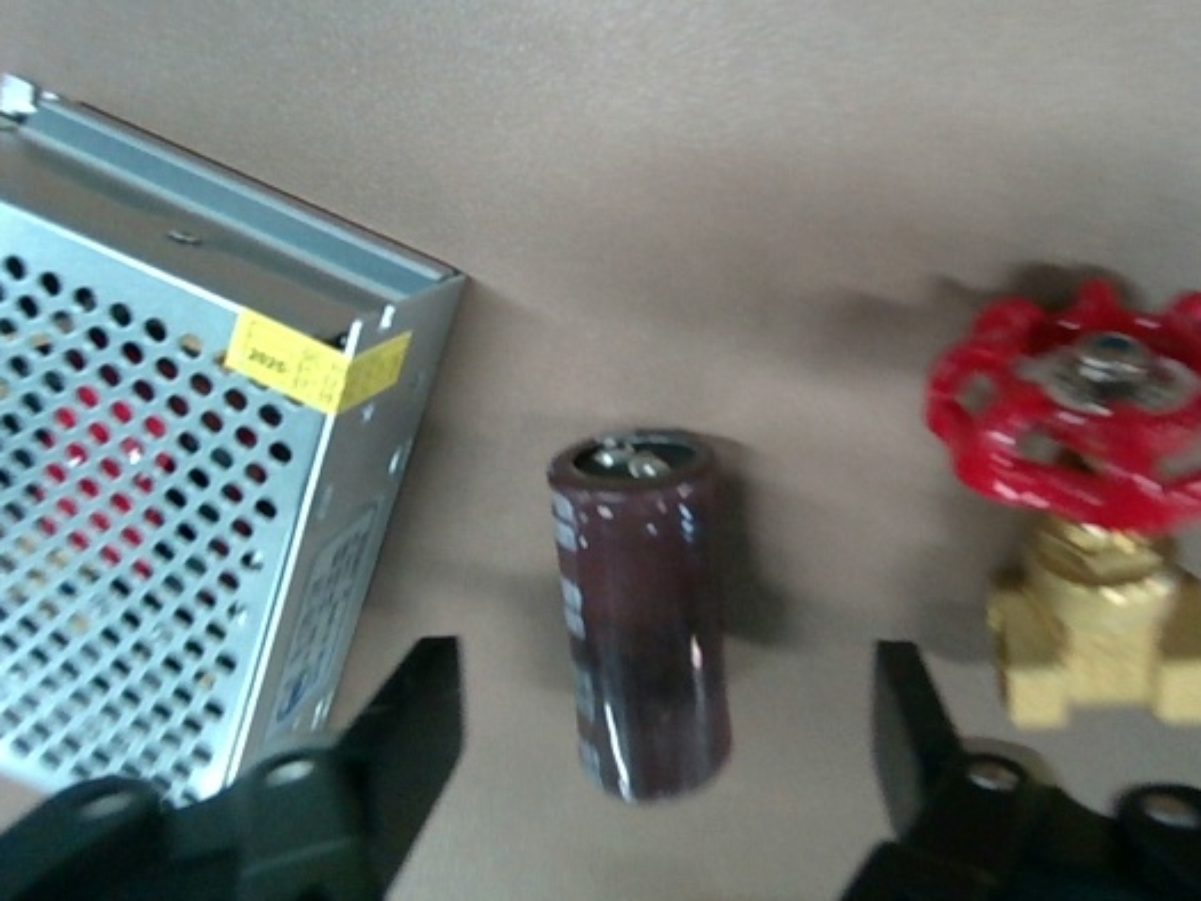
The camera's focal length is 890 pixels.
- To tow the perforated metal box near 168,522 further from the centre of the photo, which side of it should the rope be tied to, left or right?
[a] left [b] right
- [a] left
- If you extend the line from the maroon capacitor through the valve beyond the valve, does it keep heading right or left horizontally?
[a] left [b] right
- [b] right
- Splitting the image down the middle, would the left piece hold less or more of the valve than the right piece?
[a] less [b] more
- [a] less
